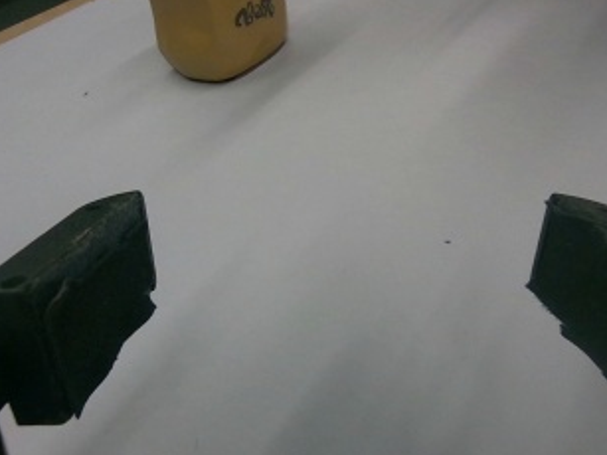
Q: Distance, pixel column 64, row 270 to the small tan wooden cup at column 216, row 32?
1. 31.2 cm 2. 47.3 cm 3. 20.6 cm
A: 3. 20.6 cm
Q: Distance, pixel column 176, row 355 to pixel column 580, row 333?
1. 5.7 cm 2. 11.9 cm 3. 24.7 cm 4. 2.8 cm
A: 2. 11.9 cm
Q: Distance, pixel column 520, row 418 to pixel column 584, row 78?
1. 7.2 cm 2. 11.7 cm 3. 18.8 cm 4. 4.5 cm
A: 3. 18.8 cm
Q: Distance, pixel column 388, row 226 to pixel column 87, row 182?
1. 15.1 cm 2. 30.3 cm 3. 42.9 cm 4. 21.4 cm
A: 1. 15.1 cm
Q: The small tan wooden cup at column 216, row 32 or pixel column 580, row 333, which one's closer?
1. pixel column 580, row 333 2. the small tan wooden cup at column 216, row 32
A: 1. pixel column 580, row 333
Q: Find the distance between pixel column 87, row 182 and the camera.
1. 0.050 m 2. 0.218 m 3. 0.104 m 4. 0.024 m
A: 2. 0.218 m
